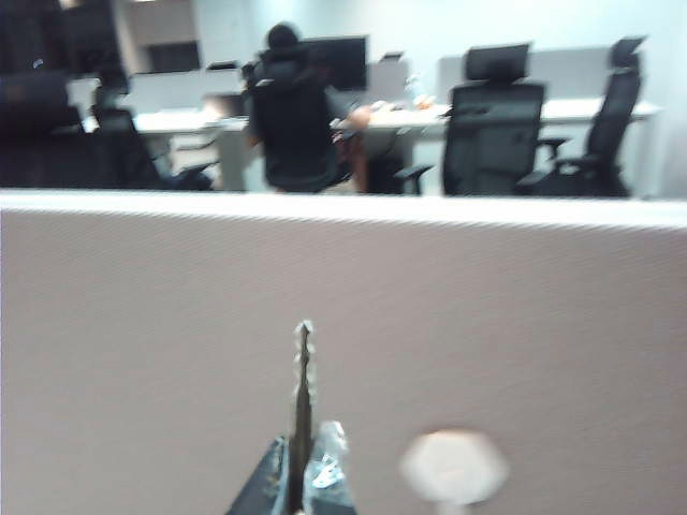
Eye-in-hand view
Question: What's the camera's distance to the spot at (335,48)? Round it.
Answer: 10 feet.

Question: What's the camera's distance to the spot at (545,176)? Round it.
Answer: 8 feet.

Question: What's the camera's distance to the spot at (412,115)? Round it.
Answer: 10 feet.

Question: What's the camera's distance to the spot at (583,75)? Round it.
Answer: 9 feet.

